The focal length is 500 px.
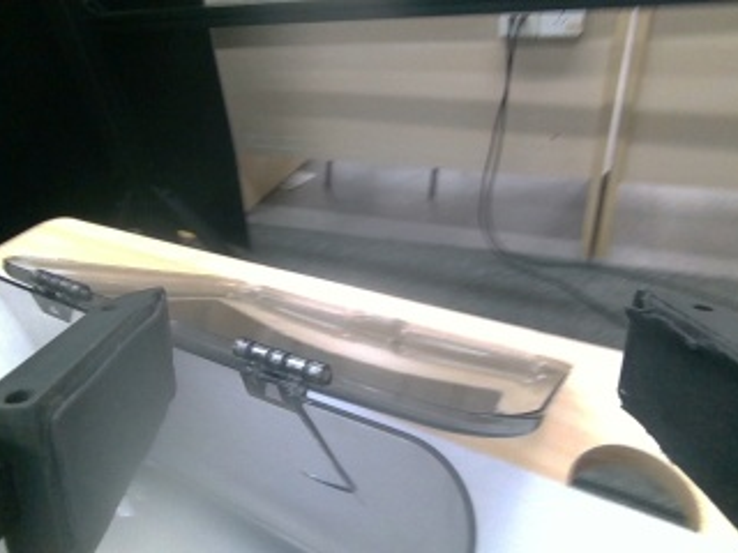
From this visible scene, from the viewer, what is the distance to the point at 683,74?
1.045 m

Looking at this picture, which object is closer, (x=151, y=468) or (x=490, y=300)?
(x=151, y=468)

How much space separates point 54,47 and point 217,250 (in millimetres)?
632

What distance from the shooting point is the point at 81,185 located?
1317 millimetres

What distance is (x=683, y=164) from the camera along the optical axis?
3.776ft

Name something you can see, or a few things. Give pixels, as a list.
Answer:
- lid (360, 346)

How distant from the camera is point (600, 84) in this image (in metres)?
1.111

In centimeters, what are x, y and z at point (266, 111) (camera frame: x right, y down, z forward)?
(-31.4, -50.3, 151.4)

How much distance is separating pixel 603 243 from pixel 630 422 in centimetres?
122.2

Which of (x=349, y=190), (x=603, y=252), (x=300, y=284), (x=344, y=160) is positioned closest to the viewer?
(x=300, y=284)

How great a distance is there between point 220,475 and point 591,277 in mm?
1296

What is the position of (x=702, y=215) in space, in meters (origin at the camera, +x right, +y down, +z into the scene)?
(0.971, -0.179, 1.487)

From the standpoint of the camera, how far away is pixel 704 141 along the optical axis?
3.618 feet

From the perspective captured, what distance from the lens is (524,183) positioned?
174.8cm

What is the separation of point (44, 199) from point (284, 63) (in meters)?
0.727

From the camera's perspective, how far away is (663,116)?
110.7 centimetres

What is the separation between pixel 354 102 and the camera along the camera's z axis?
1377 millimetres

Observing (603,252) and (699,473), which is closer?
(699,473)
